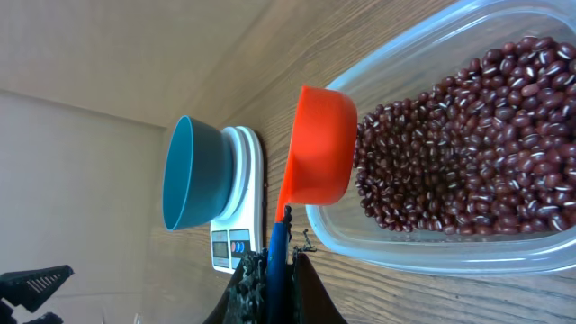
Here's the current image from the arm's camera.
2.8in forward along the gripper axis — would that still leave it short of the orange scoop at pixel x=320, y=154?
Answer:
nope
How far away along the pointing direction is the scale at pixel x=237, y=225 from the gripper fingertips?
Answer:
approximately 26.5cm
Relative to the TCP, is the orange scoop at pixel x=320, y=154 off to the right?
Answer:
yep
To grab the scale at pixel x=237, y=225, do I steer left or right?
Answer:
left
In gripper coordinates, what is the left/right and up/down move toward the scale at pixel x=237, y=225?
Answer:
left: 7.0cm, then down: 18.3cm
